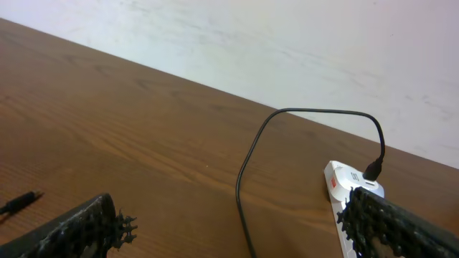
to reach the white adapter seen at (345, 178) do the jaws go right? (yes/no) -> Yes
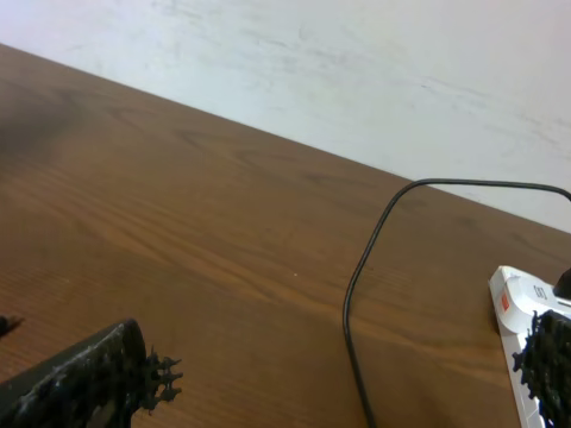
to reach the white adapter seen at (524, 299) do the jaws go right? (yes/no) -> Yes
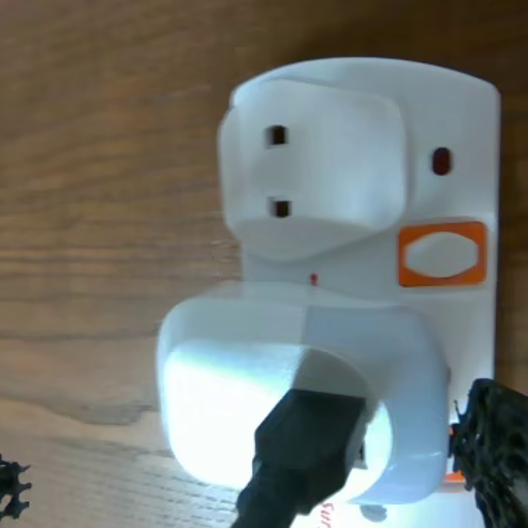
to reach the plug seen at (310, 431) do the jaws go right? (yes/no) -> Yes
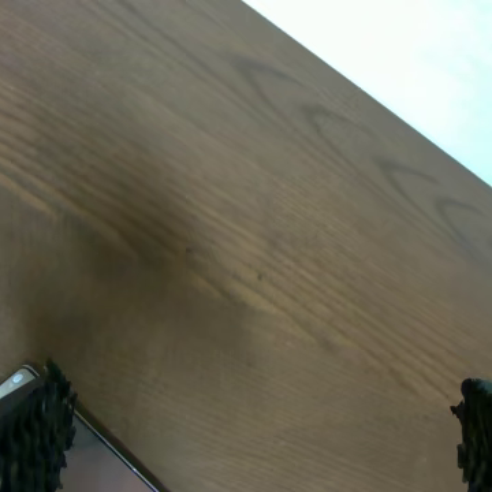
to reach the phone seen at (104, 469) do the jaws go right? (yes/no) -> No
